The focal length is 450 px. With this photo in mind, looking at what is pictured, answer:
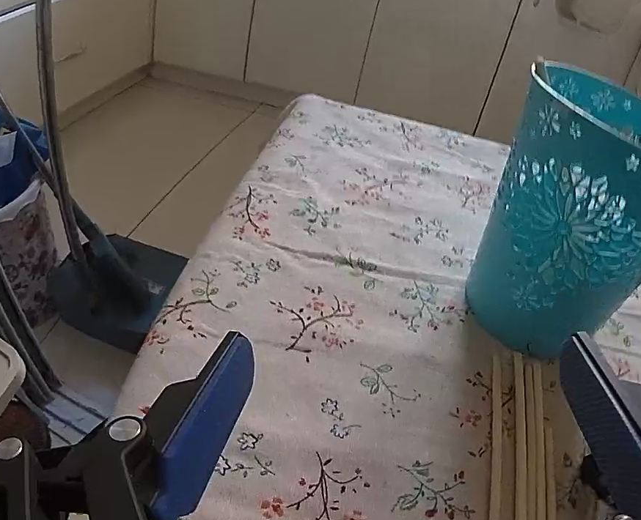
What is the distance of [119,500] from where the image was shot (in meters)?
0.062

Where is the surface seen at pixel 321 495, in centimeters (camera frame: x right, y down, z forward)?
(-0.4, 10.9, 19.0)

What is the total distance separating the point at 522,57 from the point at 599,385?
1.243 m

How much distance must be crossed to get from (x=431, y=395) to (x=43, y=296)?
0.716m

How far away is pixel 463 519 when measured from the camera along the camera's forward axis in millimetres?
185

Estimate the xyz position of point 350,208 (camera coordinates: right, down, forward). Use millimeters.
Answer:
(24, -41, 359)

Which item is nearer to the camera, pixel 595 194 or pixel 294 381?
pixel 595 194

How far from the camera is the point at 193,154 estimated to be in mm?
1180

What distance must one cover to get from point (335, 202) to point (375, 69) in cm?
101.5

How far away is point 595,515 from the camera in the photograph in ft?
0.604

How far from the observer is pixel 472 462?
0.211 meters

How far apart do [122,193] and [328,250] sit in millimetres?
872

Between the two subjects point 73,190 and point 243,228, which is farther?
point 73,190

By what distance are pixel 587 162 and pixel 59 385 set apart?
756 mm

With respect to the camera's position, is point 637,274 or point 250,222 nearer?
point 637,274

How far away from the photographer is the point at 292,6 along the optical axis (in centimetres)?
117.2

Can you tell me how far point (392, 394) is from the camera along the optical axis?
0.787 feet

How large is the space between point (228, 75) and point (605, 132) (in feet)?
4.594

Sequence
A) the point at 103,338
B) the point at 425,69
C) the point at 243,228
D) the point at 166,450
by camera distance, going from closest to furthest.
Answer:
1. the point at 166,450
2. the point at 243,228
3. the point at 103,338
4. the point at 425,69

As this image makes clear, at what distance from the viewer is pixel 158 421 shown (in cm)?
8.5

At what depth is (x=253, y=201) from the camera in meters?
0.344

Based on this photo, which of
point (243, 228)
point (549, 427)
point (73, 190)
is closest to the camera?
point (549, 427)

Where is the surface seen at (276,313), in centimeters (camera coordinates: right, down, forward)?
(-2.7, 3.2, 27.0)
